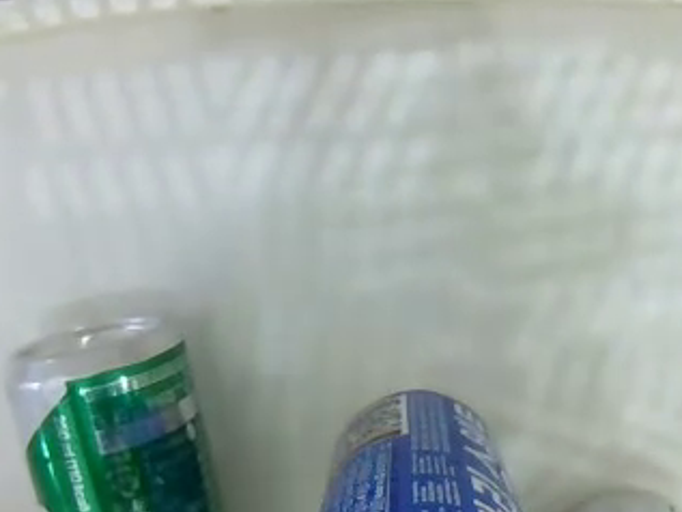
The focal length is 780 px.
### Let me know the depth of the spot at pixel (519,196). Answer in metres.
The depth is 0.224m.

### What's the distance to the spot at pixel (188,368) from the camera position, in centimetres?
Approximately 21.3cm.

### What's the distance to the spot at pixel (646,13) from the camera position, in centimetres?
I'd say 21.4cm.

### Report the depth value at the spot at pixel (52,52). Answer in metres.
I'd say 0.225m.

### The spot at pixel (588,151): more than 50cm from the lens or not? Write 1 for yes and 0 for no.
0

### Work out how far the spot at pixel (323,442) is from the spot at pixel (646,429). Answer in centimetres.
~10.3cm

